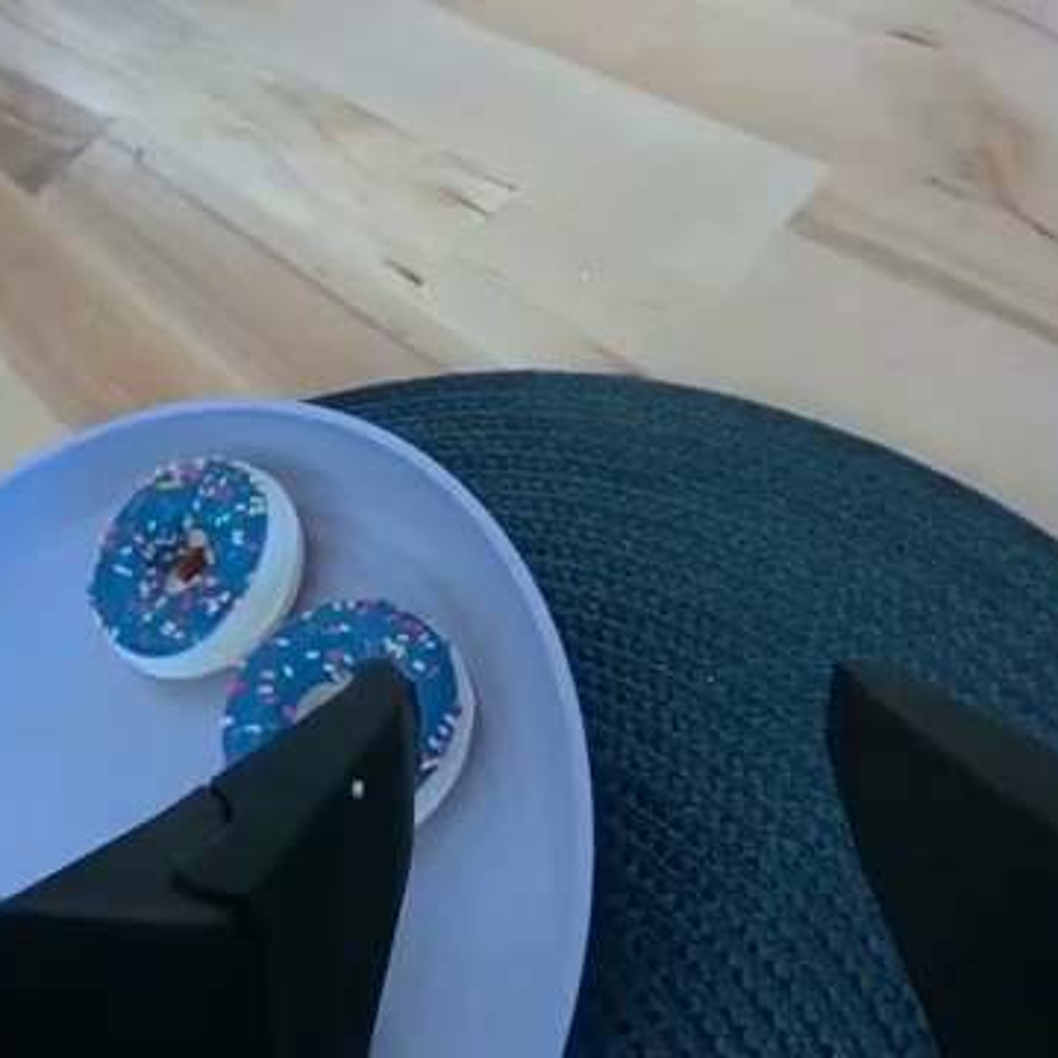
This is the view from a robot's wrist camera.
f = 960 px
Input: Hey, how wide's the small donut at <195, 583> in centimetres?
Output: 4.7 cm
